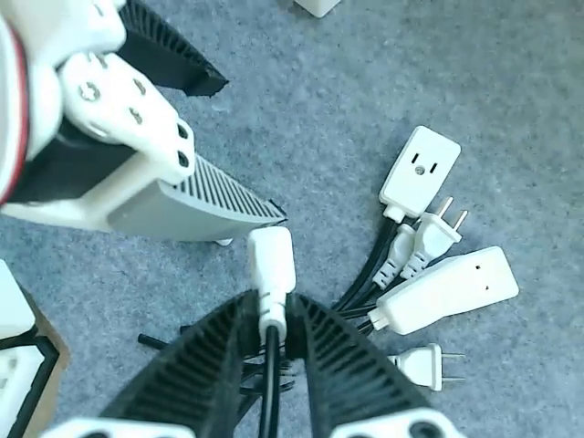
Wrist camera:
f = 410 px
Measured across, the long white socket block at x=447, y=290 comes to 0.024 metres.
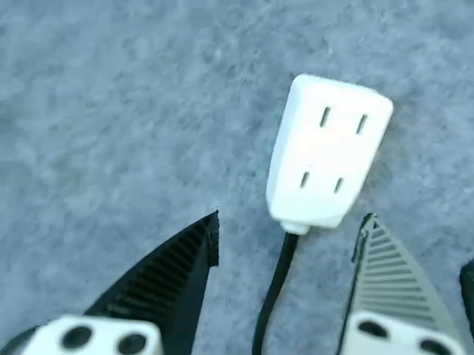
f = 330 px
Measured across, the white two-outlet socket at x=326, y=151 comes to 0.034 metres.
